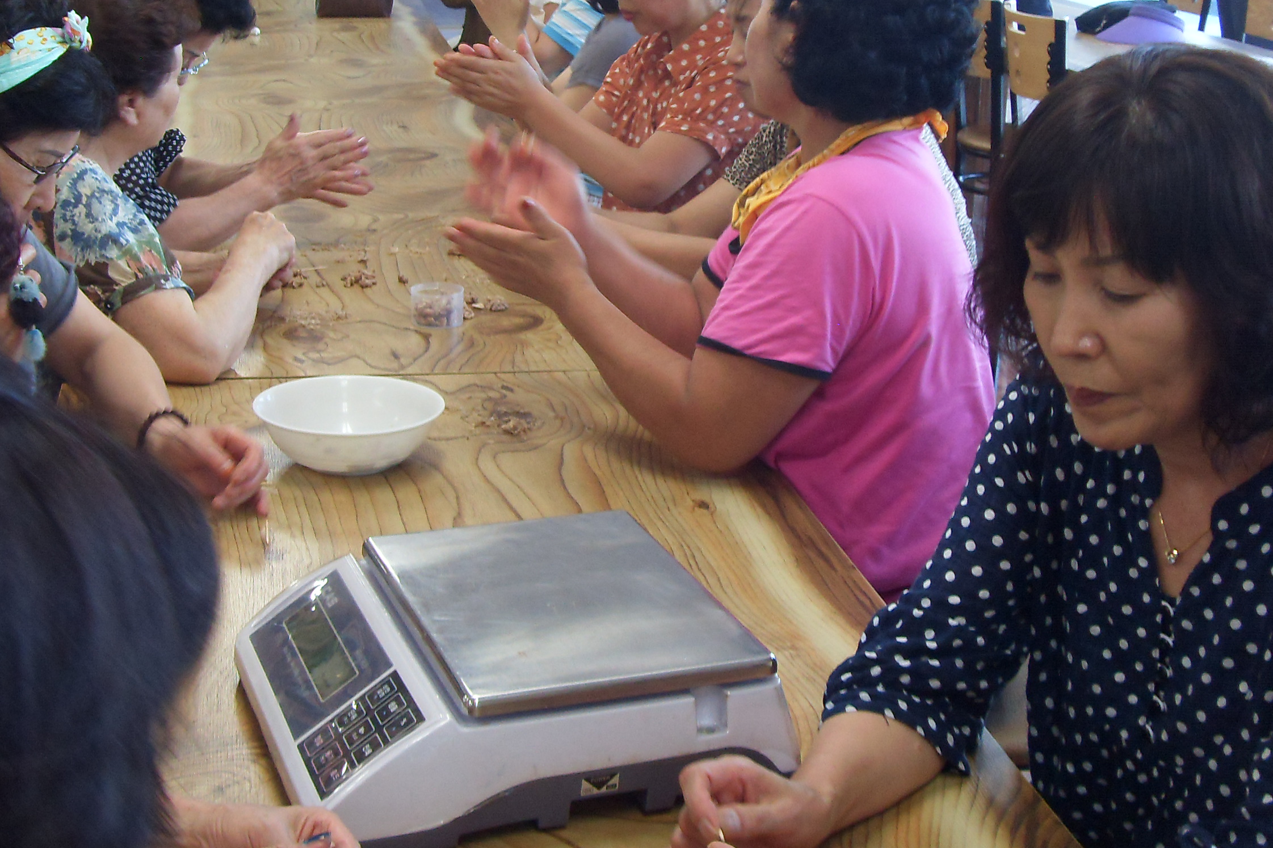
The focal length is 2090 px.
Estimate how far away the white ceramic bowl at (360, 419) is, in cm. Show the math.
Opposite edges: (252, 404), (442, 411)
Actual span ≈ 20.2 cm
Apparent span = √((442 - 252)² + (411 - 404)²) = 190 px
Distance = focal length · actual span / apparent span = 2090 · 20.2 / 190 = 222.2 cm
